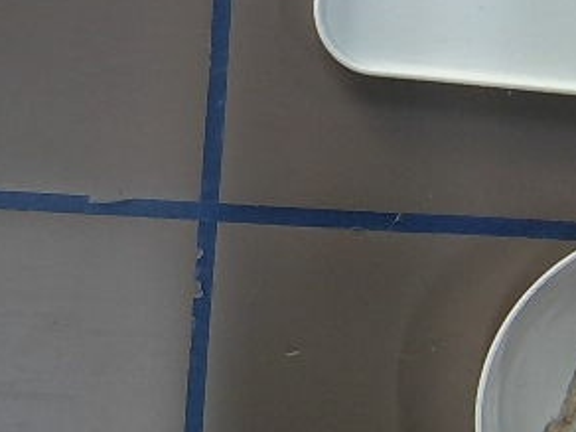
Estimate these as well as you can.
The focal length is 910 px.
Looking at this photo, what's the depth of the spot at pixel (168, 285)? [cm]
48.6 centimeters
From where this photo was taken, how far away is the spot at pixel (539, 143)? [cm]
50.4 centimeters
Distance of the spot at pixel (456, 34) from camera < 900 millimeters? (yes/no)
Yes
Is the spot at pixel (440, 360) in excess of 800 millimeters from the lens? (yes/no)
No
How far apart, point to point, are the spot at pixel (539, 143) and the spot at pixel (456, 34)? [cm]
7.2 centimeters
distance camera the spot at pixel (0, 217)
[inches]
18.7 inches
